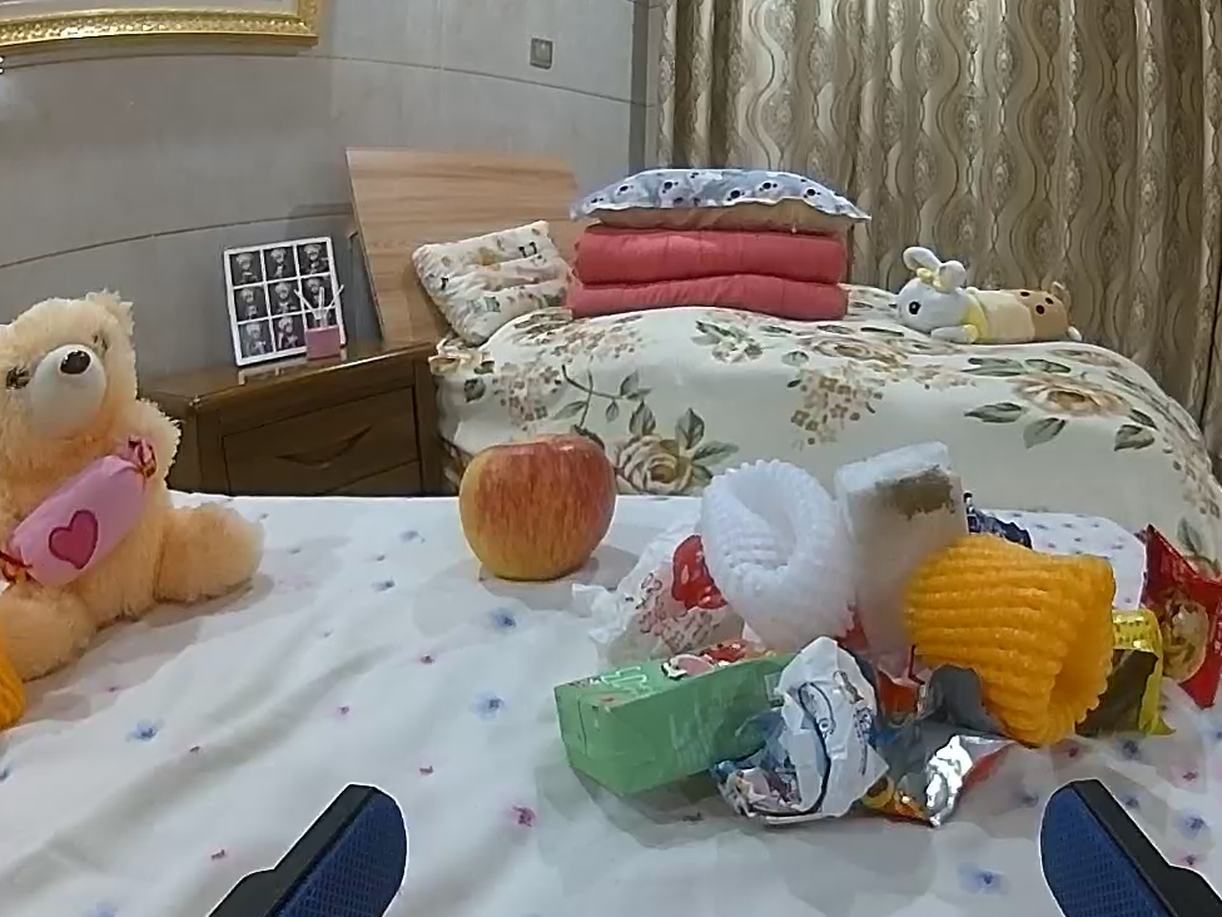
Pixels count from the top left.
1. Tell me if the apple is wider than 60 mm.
Yes
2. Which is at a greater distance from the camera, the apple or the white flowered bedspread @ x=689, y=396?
white flowered bedspread
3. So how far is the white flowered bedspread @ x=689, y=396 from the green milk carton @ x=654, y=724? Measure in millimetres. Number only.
1043
